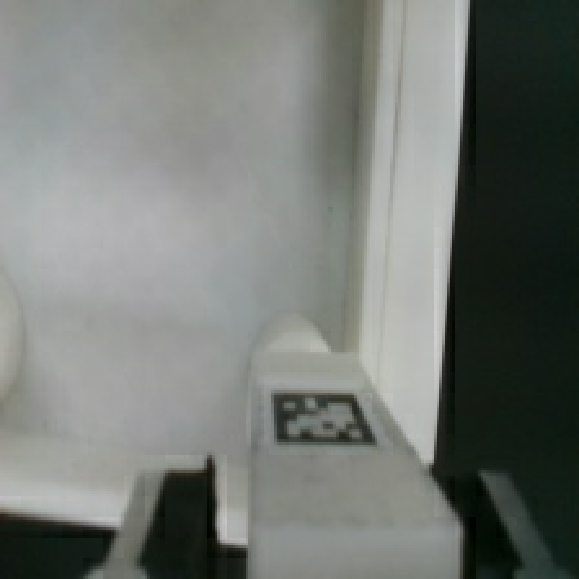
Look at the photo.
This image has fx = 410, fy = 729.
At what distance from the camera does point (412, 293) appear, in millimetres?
132 mm.

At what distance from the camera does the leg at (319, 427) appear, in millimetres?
72 mm.

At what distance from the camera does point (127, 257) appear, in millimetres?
150 mm.

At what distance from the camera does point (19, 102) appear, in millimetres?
145 mm.

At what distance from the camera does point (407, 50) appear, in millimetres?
128 mm.

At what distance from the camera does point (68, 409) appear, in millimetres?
151 mm.

